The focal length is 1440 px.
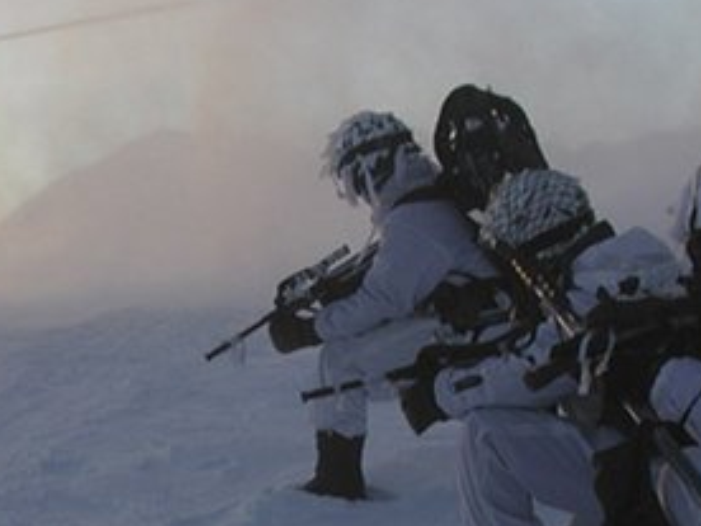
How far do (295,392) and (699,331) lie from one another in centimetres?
655

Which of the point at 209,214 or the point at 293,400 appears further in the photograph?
the point at 209,214

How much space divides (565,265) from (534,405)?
47cm

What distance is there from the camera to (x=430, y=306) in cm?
645

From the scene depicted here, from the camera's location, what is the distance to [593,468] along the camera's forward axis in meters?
4.68

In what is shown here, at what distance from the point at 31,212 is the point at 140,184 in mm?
5504

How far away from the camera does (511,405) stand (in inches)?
185

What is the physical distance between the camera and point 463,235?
639cm

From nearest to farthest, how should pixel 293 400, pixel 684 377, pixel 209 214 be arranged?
1. pixel 684 377
2. pixel 293 400
3. pixel 209 214

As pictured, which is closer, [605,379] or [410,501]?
[605,379]

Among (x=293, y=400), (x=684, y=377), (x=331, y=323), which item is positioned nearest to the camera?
(x=684, y=377)

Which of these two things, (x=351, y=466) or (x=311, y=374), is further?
(x=311, y=374)

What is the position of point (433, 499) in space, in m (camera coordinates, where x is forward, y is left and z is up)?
(6.73, -0.38, -1.10)

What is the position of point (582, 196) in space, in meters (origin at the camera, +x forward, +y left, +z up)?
(4.98, -0.78, 0.22)

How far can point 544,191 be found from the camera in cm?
497

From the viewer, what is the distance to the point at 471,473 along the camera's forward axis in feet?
15.4

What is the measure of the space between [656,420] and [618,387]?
0.25 m

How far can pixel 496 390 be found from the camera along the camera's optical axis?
4.68 metres

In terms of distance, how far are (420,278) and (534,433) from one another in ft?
5.90

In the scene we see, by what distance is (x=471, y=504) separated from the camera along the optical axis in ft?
15.5

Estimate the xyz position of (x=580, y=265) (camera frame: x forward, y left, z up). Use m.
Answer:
(4.44, -0.69, -0.01)

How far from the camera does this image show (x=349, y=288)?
686 centimetres

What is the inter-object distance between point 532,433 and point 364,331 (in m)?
2.14
